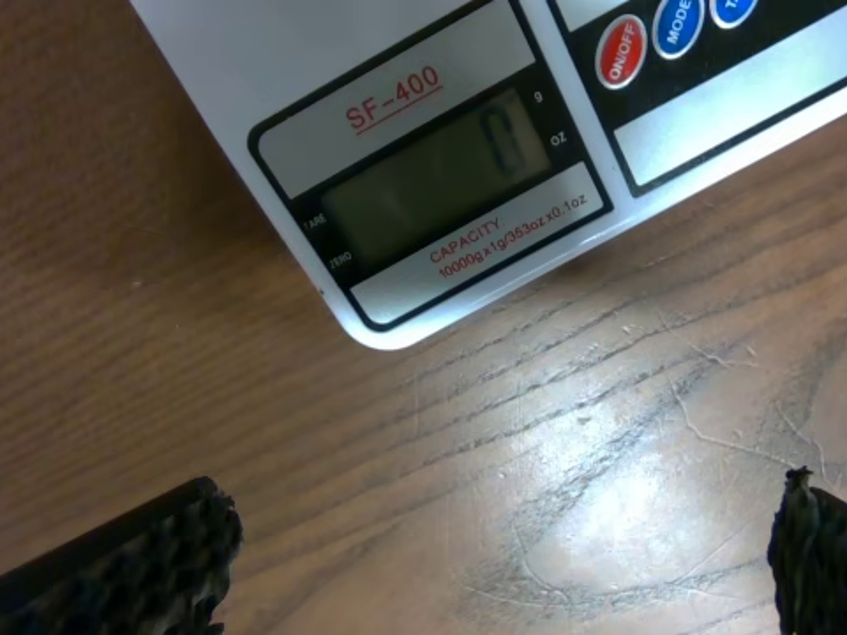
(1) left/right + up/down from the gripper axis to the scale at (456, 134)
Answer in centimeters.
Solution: 1 left, then 5 up
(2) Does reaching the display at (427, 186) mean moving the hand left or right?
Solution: left
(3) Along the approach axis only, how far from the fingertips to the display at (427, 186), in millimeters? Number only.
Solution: 64
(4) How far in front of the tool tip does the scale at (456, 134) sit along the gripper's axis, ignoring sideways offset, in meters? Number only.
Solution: 0.07
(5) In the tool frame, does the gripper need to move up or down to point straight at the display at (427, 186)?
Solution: up
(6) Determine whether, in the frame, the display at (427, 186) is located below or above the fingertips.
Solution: above
